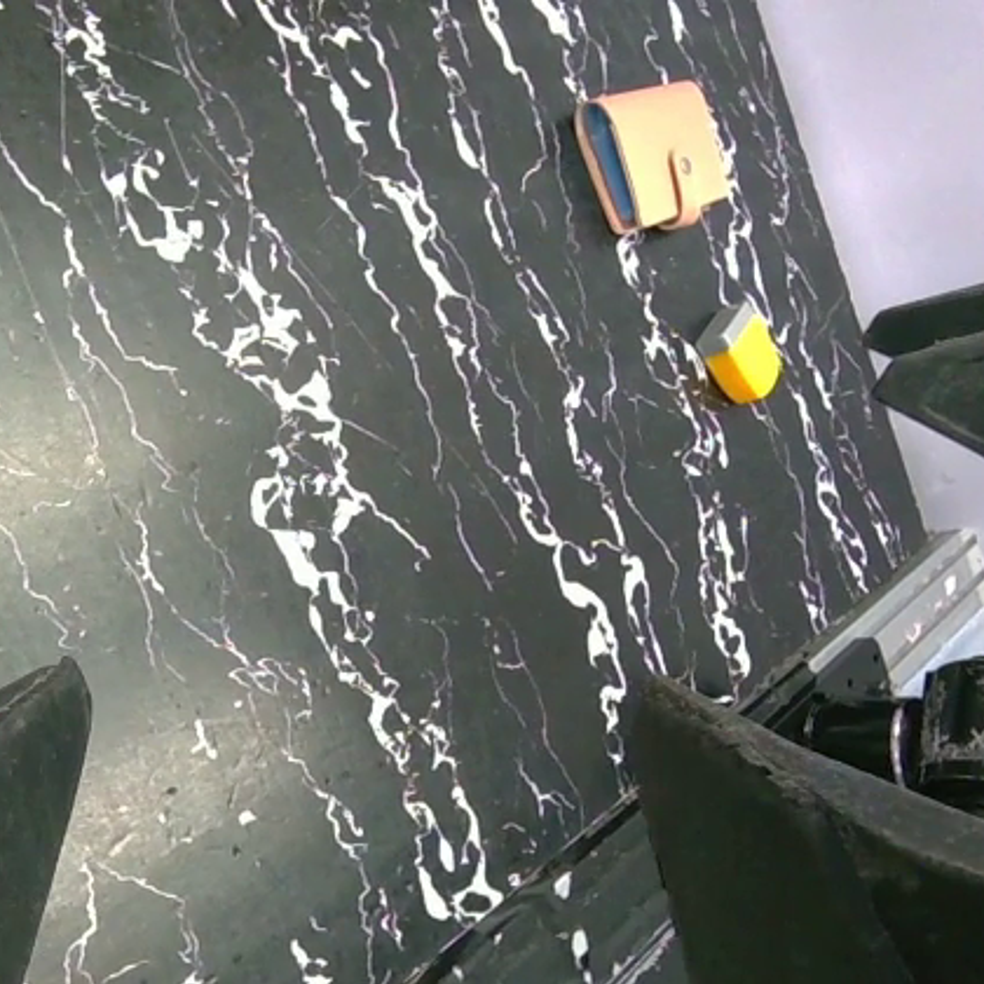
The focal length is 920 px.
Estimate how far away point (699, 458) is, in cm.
54.2
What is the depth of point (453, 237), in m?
0.45
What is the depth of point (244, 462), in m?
0.37
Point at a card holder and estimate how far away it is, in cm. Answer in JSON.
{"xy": [650, 146], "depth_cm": 51.7}
